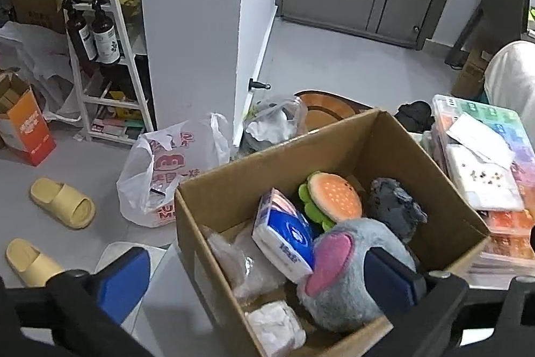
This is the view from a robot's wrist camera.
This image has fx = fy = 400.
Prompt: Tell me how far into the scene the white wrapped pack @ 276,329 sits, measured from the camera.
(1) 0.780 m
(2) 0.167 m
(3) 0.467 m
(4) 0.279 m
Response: 4

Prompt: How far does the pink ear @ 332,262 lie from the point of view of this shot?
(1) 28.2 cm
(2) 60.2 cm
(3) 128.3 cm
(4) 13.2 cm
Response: 1

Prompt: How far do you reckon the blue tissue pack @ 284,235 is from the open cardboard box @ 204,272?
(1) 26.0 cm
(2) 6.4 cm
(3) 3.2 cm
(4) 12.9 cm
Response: 2

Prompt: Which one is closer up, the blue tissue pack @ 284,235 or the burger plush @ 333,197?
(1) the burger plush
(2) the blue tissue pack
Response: 2

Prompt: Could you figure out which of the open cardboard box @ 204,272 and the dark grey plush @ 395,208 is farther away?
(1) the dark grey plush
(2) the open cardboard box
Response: 1

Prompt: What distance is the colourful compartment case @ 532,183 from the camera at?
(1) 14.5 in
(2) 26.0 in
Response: 1

